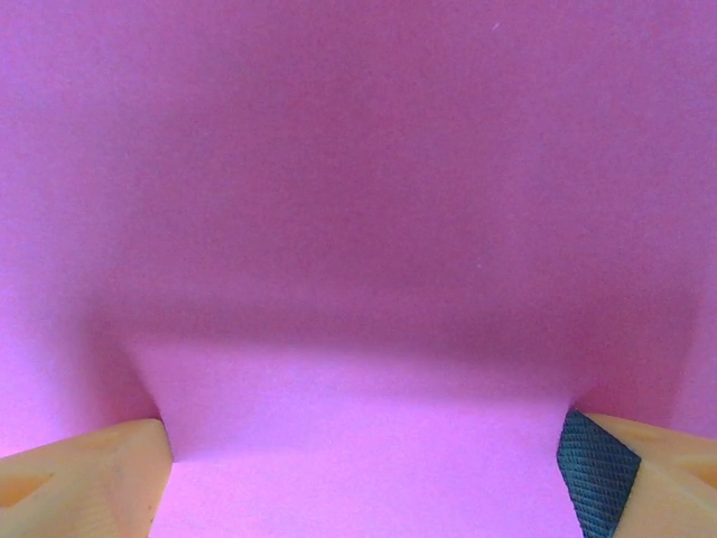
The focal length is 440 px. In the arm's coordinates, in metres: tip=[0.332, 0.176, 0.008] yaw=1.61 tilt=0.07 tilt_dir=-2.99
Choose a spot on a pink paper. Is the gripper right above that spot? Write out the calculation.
Pink paper: at (359, 168)
Spot straight below the gripper: (367, 435)
Offset right in the image ≈ -0.001 m
Offset up in the image ≈ 0.057 m
Image right, in the arm's axes = (cos(yaw), sin(yaw)) = (cos(1.61), sin(1.61)) = (-0.039, 0.999)
Image up, in the arm's axes = (-sin(yaw), cos(yaw)) = (-0.999, -0.039)
Move = offset right · image right + offset up · image up = -0.001 · (-0.039, 0.999) + 0.057 · (-0.999, -0.039) = (-0.057, -0.003) m
New position = tip + move = (0.332, 0.176) + (-0.057, -0.003) = (0.275, 0.173) m
Distance to move = √((-0.057)² + (-0.003)²) = 0.057 m
Lined up (within 0.02 m)? 0.057 ≥ 0.02, so no
